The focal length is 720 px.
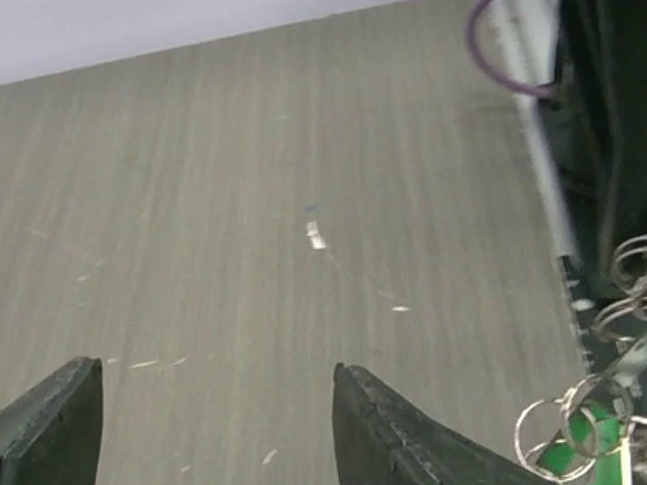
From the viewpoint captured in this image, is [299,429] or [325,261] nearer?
[299,429]

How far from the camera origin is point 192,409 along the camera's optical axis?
0.431 m

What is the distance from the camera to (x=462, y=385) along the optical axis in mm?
413

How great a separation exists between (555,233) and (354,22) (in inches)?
12.29

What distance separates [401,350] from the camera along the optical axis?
0.436 metres

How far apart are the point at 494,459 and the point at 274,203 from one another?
456 millimetres

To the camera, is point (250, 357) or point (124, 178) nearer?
point (250, 357)

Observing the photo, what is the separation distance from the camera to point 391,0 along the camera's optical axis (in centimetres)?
72.9

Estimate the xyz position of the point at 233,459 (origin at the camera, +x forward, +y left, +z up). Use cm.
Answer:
(40.5, 5.3, -12.6)

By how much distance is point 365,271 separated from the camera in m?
0.482

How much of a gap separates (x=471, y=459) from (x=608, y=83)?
0.096 m

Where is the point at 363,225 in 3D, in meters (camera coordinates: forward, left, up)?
(0.510, -0.026, 0.011)

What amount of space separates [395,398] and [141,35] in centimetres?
69.2

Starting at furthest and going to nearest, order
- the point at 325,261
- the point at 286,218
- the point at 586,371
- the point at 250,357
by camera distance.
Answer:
the point at 286,218 > the point at 325,261 > the point at 250,357 > the point at 586,371

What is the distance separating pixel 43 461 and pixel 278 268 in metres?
0.405

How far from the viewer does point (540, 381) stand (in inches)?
16.00

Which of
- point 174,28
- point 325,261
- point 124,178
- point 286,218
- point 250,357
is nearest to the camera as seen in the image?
point 250,357

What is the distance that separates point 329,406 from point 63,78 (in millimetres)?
492

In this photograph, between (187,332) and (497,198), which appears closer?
(187,332)

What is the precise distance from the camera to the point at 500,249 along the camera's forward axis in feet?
1.552

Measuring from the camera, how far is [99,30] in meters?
0.732

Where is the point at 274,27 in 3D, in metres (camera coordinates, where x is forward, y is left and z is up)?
(0.729, 0.051, 0.215)

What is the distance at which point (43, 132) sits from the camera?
2.193 feet
